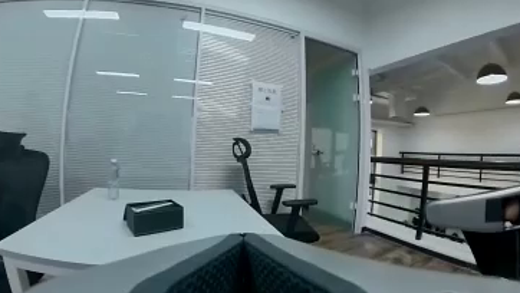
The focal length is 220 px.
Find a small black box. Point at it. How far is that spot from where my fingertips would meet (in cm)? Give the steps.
Where the fingertips would meet: at (254, 231), depth ≈ 11.0 cm
Small black box: at (154, 216), depth ≈ 74.8 cm
Forward = object depth - fingertip depth = 74.8 - 11.0 = 63.8 cm
Right of the fingertips ≈ -32.3 cm
Down from the fingertips ≈ 26.1 cm
Total distance = √(forward² + right² + down²) = √(63.8² + (-32.3)² + 26.1²) = 76.1 cm
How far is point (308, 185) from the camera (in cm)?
250.9
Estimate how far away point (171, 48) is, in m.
1.809
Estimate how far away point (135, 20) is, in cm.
171.5
